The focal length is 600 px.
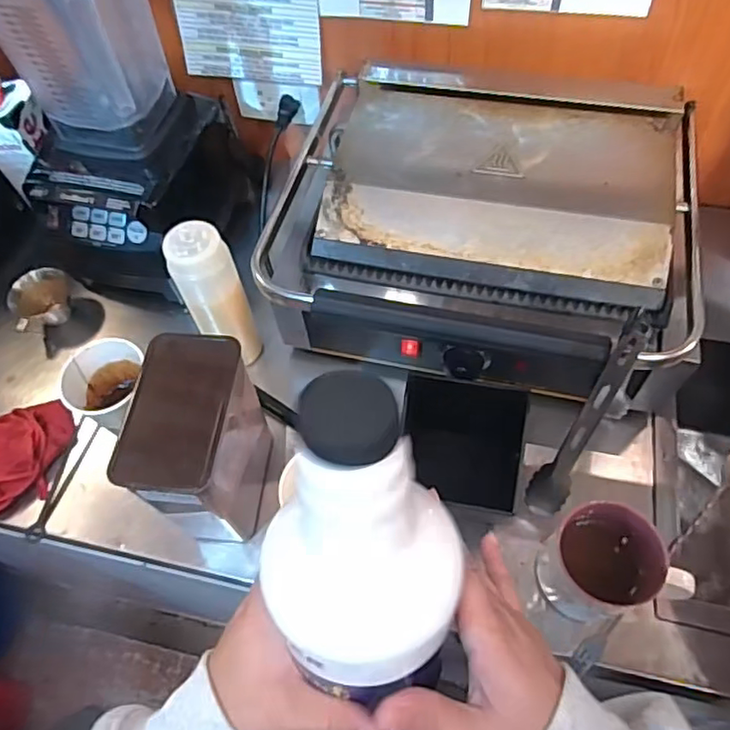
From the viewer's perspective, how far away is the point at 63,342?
30.37 inches

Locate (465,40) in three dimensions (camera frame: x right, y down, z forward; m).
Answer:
(0.115, -0.372, 0.684)

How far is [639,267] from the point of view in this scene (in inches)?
21.67

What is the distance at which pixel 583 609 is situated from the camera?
0.55 m

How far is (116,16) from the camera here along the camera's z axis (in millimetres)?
556

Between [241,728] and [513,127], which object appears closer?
[241,728]

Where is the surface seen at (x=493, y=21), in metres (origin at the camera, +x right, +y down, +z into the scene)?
(0.143, -0.381, 0.661)

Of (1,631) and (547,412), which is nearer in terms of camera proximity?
(547,412)

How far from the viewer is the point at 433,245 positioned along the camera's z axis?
586mm

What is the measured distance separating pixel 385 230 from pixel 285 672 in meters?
0.41

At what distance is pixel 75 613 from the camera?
138.9 cm

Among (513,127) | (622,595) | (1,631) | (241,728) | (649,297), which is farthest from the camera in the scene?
(1,631)

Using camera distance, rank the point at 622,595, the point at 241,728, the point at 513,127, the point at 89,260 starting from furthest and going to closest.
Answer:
the point at 89,260 → the point at 513,127 → the point at 622,595 → the point at 241,728

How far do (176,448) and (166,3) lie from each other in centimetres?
56.8

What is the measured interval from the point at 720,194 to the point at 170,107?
687 millimetres

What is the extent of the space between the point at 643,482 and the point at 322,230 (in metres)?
0.43

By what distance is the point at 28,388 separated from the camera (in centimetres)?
73.8

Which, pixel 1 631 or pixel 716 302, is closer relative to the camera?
pixel 716 302

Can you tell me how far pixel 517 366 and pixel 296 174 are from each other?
1.025 ft

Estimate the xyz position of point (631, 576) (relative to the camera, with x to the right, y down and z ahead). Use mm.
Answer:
(222, 176, 497)

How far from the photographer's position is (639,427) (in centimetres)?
66.0

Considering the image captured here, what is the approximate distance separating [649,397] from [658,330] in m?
0.12

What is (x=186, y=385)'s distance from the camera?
50.9cm
